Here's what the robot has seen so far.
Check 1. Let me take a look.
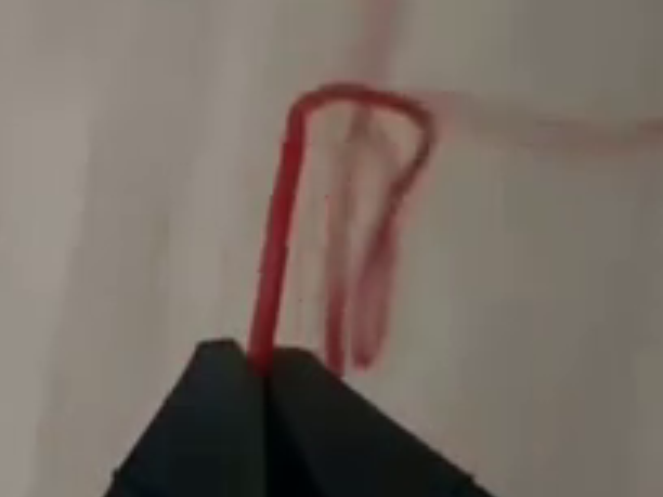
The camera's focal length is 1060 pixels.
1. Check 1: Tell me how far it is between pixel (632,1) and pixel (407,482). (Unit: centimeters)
23.0 cm.
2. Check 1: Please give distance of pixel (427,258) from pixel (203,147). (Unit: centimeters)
8.2 cm.
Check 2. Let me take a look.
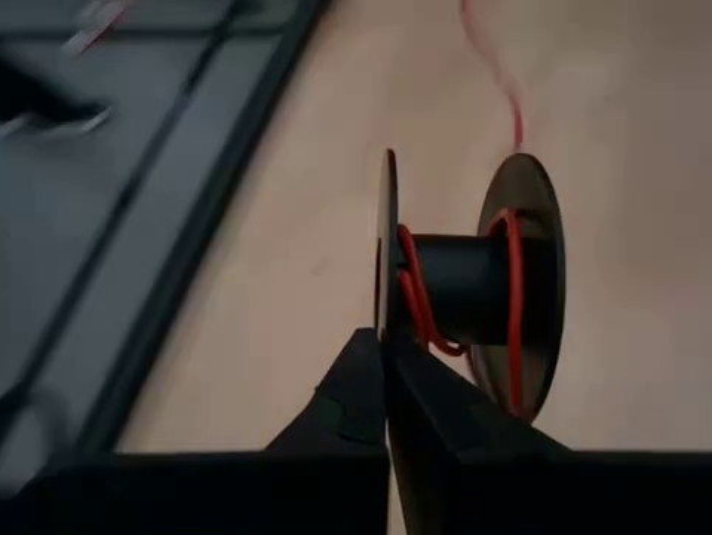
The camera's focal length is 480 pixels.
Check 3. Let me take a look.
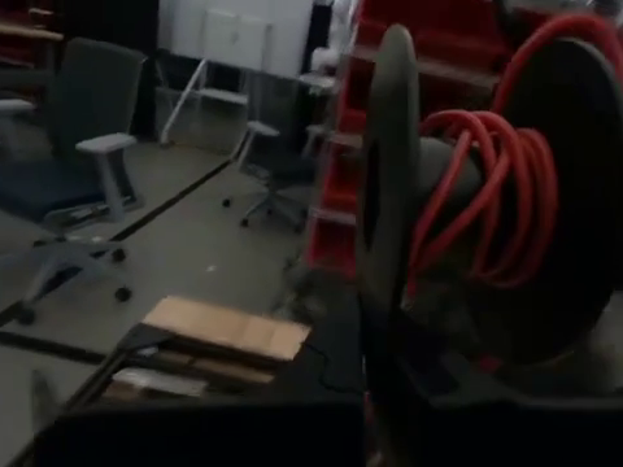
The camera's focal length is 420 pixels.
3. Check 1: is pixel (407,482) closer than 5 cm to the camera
No.
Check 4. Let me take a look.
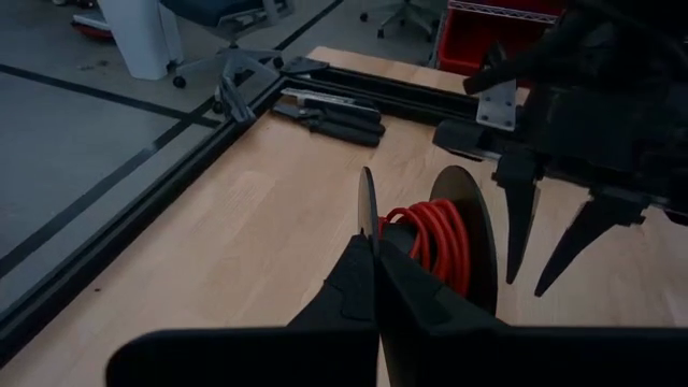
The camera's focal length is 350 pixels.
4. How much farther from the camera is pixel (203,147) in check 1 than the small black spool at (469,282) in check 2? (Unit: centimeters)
20.3 cm.
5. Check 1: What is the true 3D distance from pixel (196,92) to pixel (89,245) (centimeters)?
6.0 cm.
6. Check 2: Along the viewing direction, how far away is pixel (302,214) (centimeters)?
35.4 cm.
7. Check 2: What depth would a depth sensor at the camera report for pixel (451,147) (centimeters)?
35.0 cm.
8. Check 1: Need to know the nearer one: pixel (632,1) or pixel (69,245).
Pixel (632,1).
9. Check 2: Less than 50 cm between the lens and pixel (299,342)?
Yes.
